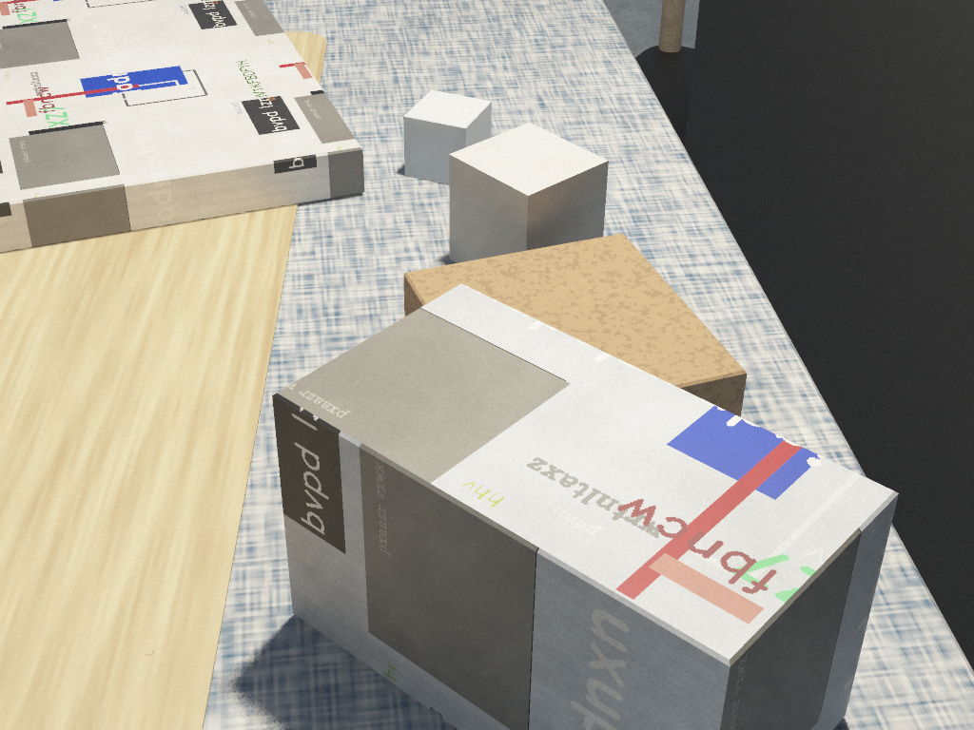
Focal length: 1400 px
[request] Need depth of point (x=346, y=474) from the camera.
[reply] 0.325 meters
[request] The cube seen at (x=442, y=132) and the box seen at (x=569, y=535): which of them is farther from the lens?
[reply] The cube
[request] For this image, determine the depth of point (x=790, y=646).
[reply] 0.289 meters
[request] Which is farther away in this picture, the block seen at (x=523, y=194) or point (x=496, y=447)?
[reply] The block seen at (x=523, y=194)
[request] How much depth separates point (x=426, y=695) from point (x=516, y=160)?
[reply] 0.151 meters
[request] distance from camera to point (x=865, y=488)?
[reply] 0.306 meters
[request] From where this photo was taken, how far away is point (x=89, y=177)?
[reply] 0.528 meters
[request] What's the as-the-crow-flies distance from point (x=426, y=695) to the block seen at (x=523, y=194)?
[reply] 0.193 meters
